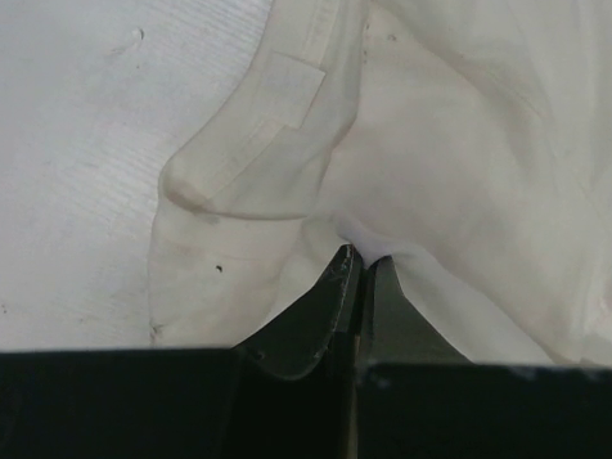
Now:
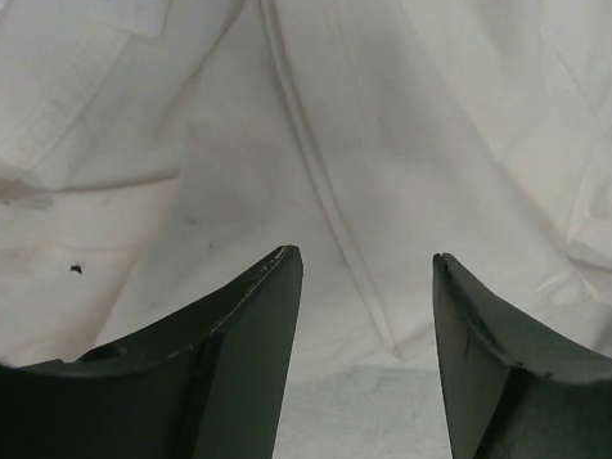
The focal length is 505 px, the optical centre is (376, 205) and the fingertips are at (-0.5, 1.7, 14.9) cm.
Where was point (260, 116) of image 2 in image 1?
[349, 188]
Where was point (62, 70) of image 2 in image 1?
[243, 142]
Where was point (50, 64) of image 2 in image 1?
[237, 138]
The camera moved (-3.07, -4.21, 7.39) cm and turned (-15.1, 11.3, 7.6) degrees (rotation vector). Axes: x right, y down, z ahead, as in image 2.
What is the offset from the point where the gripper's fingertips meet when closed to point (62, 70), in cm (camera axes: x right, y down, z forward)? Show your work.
Same point in image 1: (243, 142)
Lens distortion: small
Corrected for the turn = (243, 142) rotated by (15.1, -11.3, -7.6) degrees = (97, 16)
Disparity in y = 16 - 70 = -54 px
Pixels from centre = 16 - 205 = -189 px
Depth = (focal length * move down - pixels from centre * move ahead) / disparity = (505 * (-4.21) - (-189) * 7.39) / (-54) = (-2126.05 - (-1396.71)) / (-54) = -729.34 / (-54) = 13.5 cm
Right of the camera = (x - centre x) * depth / focal length = (62 - 376) * 13.5 / 505 = -8.4 cm
Down from the camera = (y - centre y) * depth / focal length = (70 - 205) * 13.5 / 505 = -3.6 cm
From the fingertips = (right, down, depth) - fingertips = (-8.4, -3.6, 13.5) - (-0.5, 1.7, 14.9) = (-7.9, -5.3, -1.4) cm
Between the fingers? no
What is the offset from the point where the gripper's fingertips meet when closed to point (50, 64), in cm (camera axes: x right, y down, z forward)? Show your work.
Same point in image 1: (237, 138)
Lens distortion: small
Corrected for the turn = (237, 138) rotated by (15.1, -11.3, -7.6) degrees = (88, 12)
Disparity in y = 12 - 64 = -52 px
Pixels from centre = 12 - 205 = -193 px
Depth = (focal length * move down - pixels from centre * move ahead) / disparity = (505 * (-4.21) - (-193) * 7.39) / (-52) = (-2126.05 - (-1426.27)) / (-52) = -699.78 / (-52) = 13.5 cm
Right of the camera = (x - centre x) * depth / focal length = (50 - 376) * 13.5 / 505 = -8.7 cm
Down from the camera = (y - centre y) * depth / focal length = (64 - 205) * 13.5 / 505 = -3.8 cm
From the fingertips = (right, down, depth) - fingertips = (-8.7, -3.8, 13.5) - (-0.5, 1.7, 14.9) = (-8.2, -5.5, -1.4) cm
Between the fingers? no
